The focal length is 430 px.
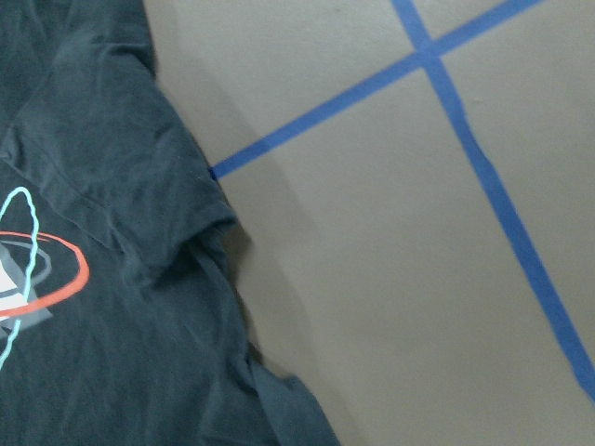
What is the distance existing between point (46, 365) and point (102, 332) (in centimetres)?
6.3

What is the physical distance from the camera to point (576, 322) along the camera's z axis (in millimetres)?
211

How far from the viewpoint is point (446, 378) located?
23.1cm

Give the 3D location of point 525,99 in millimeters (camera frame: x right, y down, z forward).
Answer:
(117, -63, 222)

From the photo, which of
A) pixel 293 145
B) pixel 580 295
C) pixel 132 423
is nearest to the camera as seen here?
pixel 580 295

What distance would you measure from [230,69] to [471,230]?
0.18 m

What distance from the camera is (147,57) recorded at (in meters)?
0.29

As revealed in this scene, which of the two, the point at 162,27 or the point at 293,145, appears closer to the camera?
the point at 293,145

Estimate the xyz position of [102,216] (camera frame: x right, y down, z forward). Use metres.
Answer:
(-0.129, -0.004, 0.283)

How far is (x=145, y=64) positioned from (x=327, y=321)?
8.15 inches

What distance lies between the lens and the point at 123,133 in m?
0.28

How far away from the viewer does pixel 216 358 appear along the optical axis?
0.861 feet

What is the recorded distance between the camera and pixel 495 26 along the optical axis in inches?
8.97

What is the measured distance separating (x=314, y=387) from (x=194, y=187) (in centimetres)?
13.7

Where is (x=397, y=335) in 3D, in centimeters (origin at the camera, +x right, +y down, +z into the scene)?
(5.5, 6.4, 24.0)

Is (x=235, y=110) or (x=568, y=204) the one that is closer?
(x=568, y=204)

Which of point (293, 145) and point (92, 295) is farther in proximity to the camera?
point (92, 295)

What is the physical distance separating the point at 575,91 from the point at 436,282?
0.389 ft

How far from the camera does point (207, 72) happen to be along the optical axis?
0.933ft

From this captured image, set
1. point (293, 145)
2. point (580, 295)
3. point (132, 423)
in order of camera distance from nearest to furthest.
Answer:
point (580, 295), point (293, 145), point (132, 423)

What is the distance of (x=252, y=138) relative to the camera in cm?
27.2

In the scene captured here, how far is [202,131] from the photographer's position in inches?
11.19

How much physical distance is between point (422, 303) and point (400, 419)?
0.07 meters
